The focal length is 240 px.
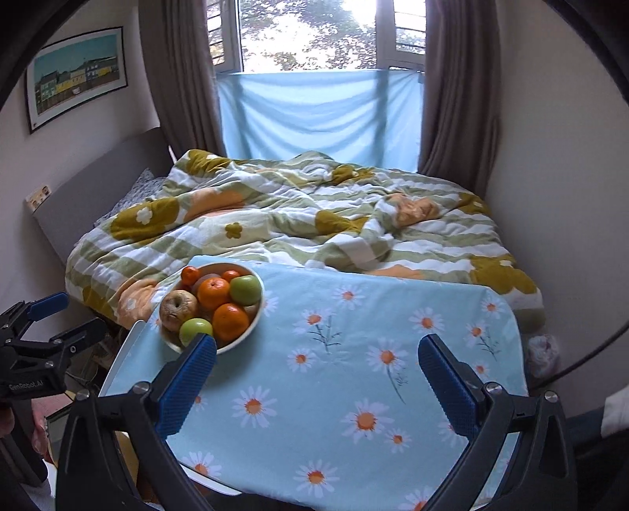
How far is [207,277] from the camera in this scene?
1.355ft

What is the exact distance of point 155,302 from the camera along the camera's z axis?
0.648 m

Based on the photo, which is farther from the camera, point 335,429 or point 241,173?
point 241,173

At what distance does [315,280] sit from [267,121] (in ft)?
4.528

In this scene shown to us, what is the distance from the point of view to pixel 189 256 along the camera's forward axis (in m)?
0.784

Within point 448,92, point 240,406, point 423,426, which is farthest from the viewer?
point 448,92

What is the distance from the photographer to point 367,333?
0.367 m

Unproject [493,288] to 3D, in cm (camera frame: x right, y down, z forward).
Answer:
(48.6, 5.3, 52.4)

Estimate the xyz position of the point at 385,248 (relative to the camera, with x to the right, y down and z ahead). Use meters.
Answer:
(0.227, -0.065, 0.752)

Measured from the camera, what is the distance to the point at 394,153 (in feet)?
4.540

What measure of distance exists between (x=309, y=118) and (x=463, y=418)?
5.271ft

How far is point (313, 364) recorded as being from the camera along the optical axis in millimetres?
335

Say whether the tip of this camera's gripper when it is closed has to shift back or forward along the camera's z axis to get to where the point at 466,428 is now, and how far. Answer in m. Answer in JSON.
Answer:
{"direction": "back", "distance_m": 0.069}

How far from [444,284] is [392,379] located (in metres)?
0.229

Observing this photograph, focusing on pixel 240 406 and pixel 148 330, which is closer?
pixel 240 406

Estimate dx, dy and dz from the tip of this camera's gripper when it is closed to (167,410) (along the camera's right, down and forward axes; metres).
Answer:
(-0.053, 0.013, -0.067)

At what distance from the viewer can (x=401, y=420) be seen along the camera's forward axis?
264 millimetres

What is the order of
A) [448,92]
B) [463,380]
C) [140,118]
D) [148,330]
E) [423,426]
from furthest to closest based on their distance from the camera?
[140,118]
[448,92]
[148,330]
[423,426]
[463,380]

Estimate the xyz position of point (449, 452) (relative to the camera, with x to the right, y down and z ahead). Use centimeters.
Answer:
(18.1, 24.7, 21.5)

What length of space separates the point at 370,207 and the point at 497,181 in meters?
0.801

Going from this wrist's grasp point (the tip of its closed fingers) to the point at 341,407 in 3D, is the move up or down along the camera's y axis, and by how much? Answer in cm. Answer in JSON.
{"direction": "down", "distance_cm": 15.0}

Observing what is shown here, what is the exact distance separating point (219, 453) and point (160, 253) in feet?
2.506

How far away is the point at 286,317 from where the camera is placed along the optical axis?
0.396 meters

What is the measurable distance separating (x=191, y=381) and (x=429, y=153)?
153.1cm

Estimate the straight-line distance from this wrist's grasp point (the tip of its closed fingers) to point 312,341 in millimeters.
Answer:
245

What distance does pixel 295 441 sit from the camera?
253 millimetres
